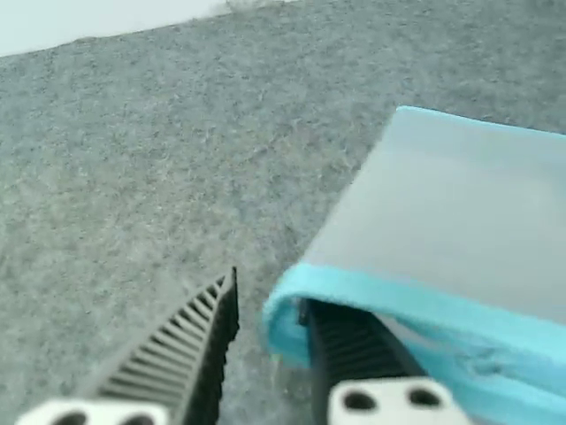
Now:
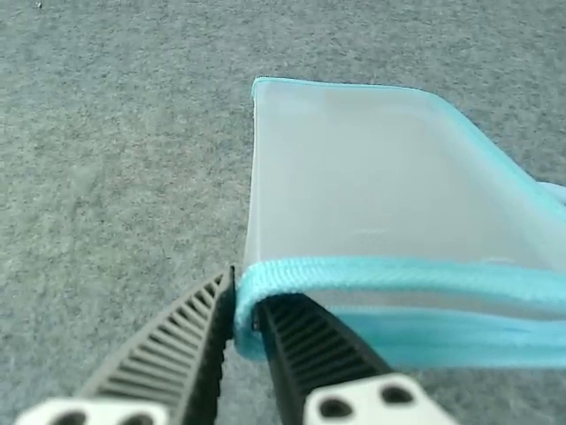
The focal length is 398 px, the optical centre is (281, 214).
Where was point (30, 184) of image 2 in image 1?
out of view
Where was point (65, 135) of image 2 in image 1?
out of view
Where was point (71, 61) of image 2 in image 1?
out of view
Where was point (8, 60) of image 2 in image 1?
out of view
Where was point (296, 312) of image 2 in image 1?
on the gripper
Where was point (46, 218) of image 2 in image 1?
out of view
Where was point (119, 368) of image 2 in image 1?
on the gripper
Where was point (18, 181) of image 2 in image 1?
out of view
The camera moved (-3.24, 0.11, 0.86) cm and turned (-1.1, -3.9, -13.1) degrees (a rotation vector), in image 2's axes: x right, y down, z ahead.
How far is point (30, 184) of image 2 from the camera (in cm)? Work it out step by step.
Same point in image 1: out of view, so can't triangulate
Depth by eye ≈ 25.3 cm
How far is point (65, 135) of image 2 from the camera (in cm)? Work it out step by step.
Same point in image 1: out of view, so can't triangulate
Depth by eye ≈ 27.6 cm
